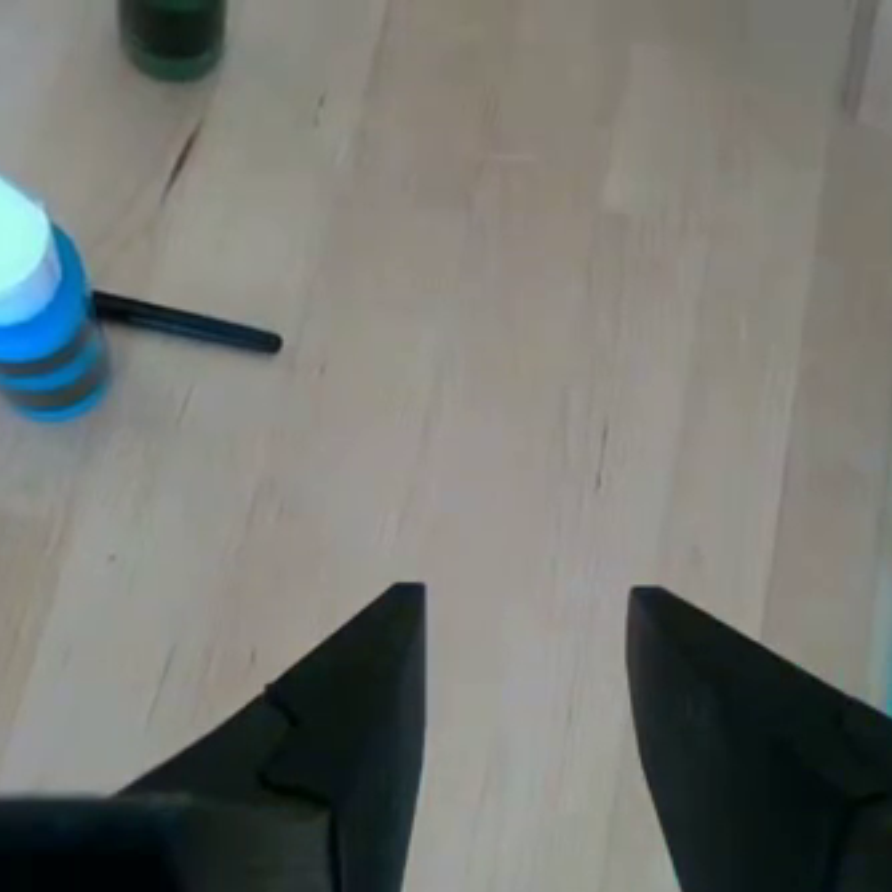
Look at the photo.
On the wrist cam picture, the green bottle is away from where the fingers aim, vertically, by 88 mm up.
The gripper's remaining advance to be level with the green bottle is 200 mm.
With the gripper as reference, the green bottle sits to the left.
